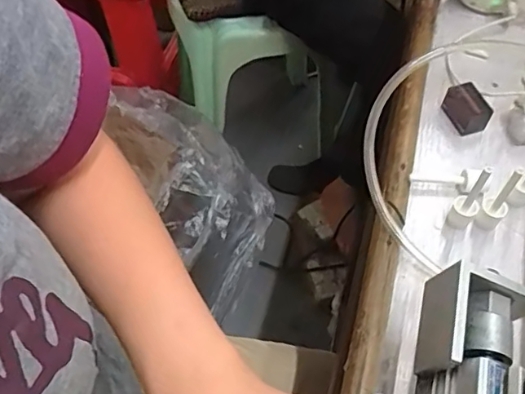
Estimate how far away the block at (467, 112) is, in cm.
46.9
